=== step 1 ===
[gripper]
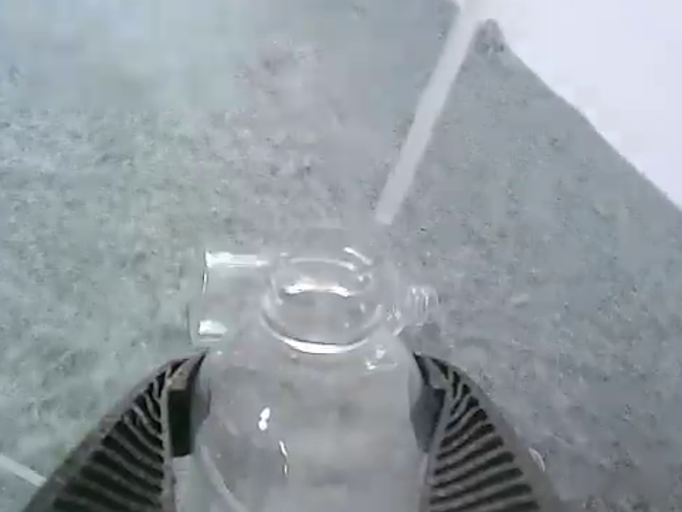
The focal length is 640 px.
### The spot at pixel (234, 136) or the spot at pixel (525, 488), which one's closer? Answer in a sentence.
Of the spot at pixel (525, 488) and the spot at pixel (234, 136), the one in front from the camera's view is the spot at pixel (525, 488).

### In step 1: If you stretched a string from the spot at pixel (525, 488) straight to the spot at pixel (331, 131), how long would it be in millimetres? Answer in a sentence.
The distance from the spot at pixel (525, 488) to the spot at pixel (331, 131) is 302 millimeters.

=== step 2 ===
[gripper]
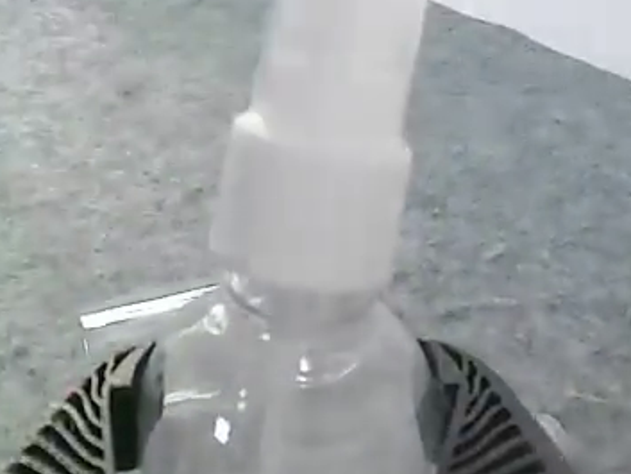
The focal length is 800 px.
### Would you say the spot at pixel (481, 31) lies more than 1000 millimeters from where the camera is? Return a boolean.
False

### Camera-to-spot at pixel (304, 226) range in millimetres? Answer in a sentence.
The spot at pixel (304, 226) lies at roughly 104 millimeters from the camera.

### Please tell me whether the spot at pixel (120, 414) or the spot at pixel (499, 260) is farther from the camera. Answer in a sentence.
From the camera's viewpoint, the farther of the spot at pixel (120, 414) and the spot at pixel (499, 260) is the spot at pixel (499, 260).

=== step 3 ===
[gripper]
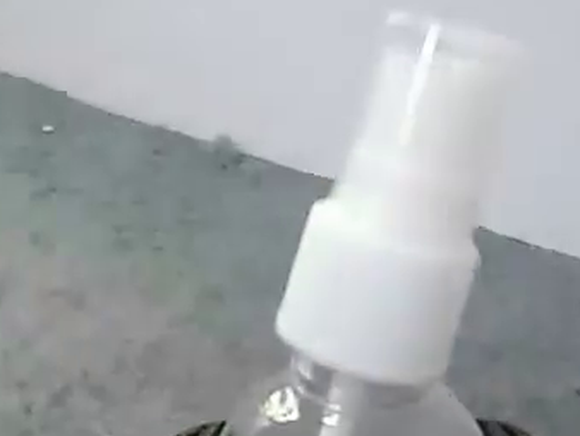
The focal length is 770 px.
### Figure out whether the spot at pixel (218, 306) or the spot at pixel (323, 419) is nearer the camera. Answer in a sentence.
From the camera's viewpoint, the closer of the spot at pixel (323, 419) and the spot at pixel (218, 306) is the spot at pixel (323, 419).

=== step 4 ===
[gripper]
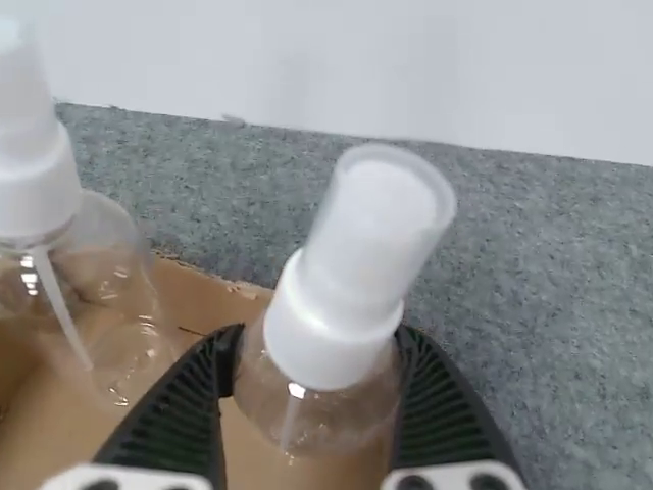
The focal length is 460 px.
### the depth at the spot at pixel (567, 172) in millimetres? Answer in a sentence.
The spot at pixel (567, 172) sits 373 millimeters from the camera.

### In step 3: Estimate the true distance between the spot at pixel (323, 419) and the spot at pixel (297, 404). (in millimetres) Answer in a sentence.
Measured in 3D, the distance from the spot at pixel (323, 419) to the spot at pixel (297, 404) is 5 millimeters.

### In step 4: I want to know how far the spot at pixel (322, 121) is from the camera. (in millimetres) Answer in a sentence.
The distance from the camera to the spot at pixel (322, 121) is 407 millimeters.

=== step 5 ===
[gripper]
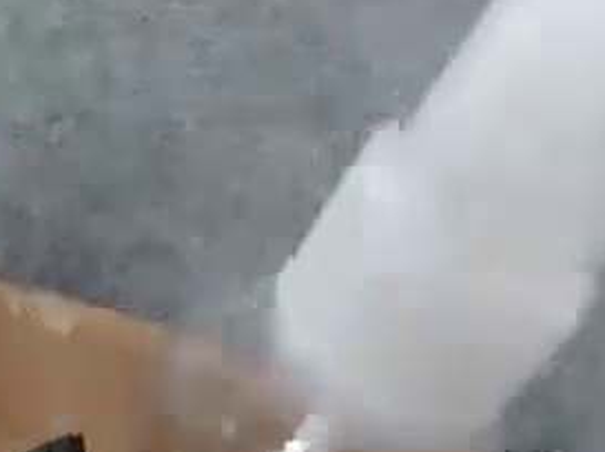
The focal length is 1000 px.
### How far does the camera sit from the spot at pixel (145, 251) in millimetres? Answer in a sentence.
Relative to the camera, the spot at pixel (145, 251) sits at a depth of 341 millimeters.

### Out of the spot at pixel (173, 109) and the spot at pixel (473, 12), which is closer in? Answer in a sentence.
Of the spot at pixel (473, 12) and the spot at pixel (173, 109), the one nearer the lens is the spot at pixel (173, 109).

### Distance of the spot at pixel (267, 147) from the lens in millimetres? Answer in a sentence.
In this image, the depth of the spot at pixel (267, 147) is roughly 379 millimeters.

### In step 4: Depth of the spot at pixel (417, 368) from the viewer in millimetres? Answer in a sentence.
The spot at pixel (417, 368) appears at a camera distance of 109 millimeters.

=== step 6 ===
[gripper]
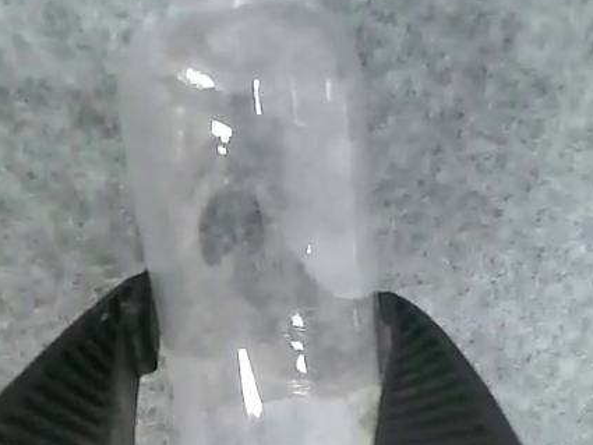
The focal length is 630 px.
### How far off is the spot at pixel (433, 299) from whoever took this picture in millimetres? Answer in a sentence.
The spot at pixel (433, 299) appears at a camera distance of 149 millimeters.

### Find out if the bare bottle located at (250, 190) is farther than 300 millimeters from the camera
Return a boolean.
False

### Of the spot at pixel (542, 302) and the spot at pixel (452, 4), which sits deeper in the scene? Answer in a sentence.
Given the spot at pixel (542, 302) and the spot at pixel (452, 4), the farther one from the lens is the spot at pixel (542, 302).

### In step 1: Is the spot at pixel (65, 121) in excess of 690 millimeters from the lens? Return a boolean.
False

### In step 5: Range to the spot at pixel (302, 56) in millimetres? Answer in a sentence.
The spot at pixel (302, 56) sits 411 millimeters from the camera.

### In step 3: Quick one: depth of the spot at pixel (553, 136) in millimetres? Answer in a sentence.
From the look of it, the spot at pixel (553, 136) is 584 millimeters from the camera.

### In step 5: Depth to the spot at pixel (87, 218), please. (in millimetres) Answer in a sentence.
The range from the camera to the spot at pixel (87, 218) is 345 millimeters.

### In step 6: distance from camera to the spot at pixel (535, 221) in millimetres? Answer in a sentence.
The spot at pixel (535, 221) appears at a camera distance of 150 millimeters.

